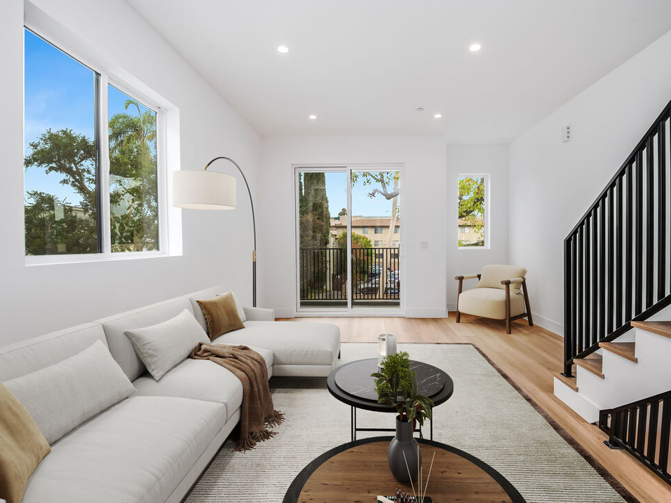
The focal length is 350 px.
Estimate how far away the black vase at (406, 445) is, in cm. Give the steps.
Edges: (400, 416), (400, 482)
Real size ≈ 22.6 cm
Size in pixels = 482 - 416 = 66 px
Distance = focal length * real size / size in pixels = 350 * 22.6 / 66 = 119.8 cm
